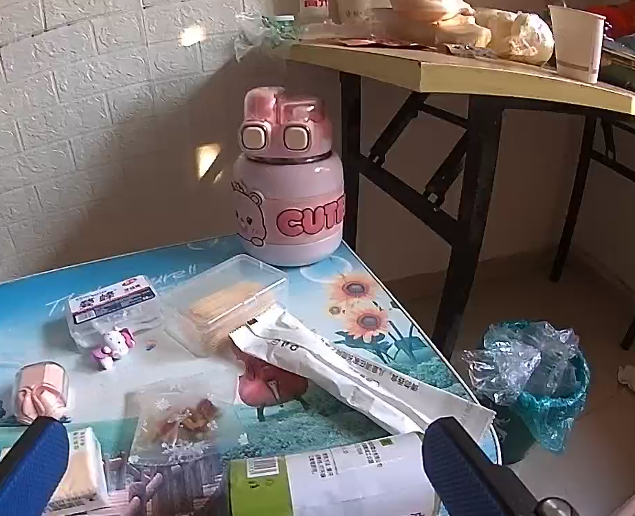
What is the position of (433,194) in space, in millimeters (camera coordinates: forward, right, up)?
(621, 179, 98)

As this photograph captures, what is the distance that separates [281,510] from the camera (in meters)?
0.15

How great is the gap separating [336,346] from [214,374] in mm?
89

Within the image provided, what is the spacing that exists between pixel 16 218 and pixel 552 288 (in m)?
1.57

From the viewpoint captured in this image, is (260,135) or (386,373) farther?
(260,135)

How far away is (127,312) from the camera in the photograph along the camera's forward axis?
0.30 metres

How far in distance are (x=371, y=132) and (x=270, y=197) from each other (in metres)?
0.56

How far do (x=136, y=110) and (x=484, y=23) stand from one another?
0.65m

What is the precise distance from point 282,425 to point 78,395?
0.483 feet

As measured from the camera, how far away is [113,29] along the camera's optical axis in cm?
64.8

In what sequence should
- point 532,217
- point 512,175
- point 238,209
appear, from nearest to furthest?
point 238,209
point 512,175
point 532,217

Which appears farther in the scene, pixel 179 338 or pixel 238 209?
pixel 238 209

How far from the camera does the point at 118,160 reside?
2.556 ft

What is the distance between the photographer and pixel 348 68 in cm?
40.9

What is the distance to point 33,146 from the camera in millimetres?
690

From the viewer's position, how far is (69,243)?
0.82m

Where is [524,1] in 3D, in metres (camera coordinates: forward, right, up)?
(0.871, 0.580, 0.686)

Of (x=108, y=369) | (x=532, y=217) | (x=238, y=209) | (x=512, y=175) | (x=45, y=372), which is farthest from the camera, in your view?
(x=532, y=217)

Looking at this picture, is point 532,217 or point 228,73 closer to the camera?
point 228,73

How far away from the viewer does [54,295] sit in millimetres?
360

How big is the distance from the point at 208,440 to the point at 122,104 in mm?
733

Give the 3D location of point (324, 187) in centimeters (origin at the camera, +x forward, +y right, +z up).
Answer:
(36.7, 0.7, 6.2)

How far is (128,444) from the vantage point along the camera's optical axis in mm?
218
